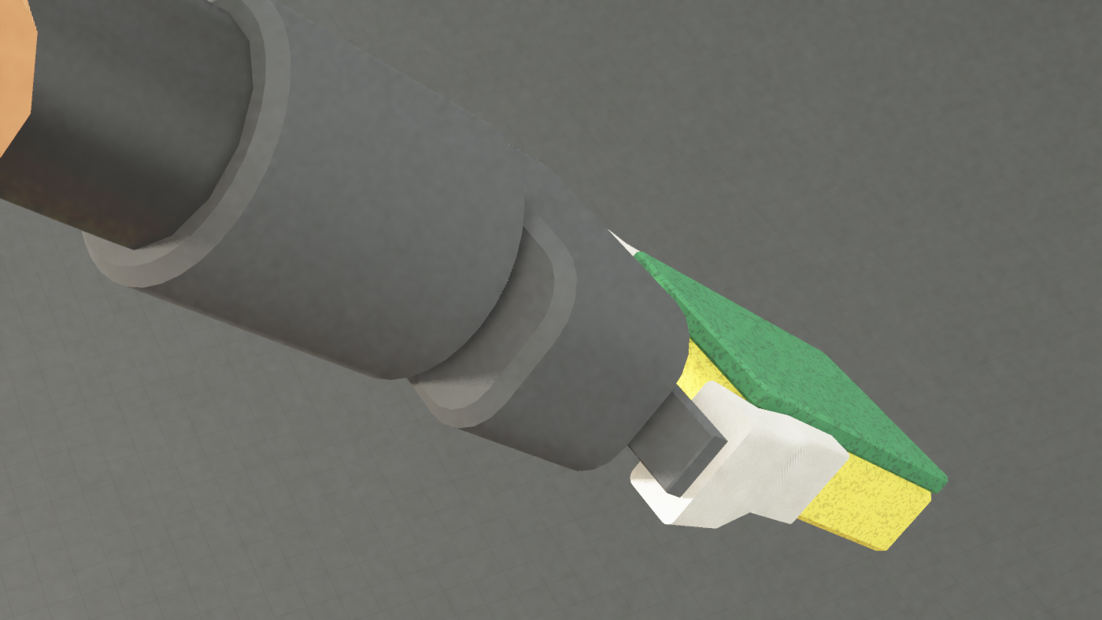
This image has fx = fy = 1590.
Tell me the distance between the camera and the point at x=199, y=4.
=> about 277 mm
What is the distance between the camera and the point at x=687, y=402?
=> about 341 mm
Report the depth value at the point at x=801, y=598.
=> about 832 mm
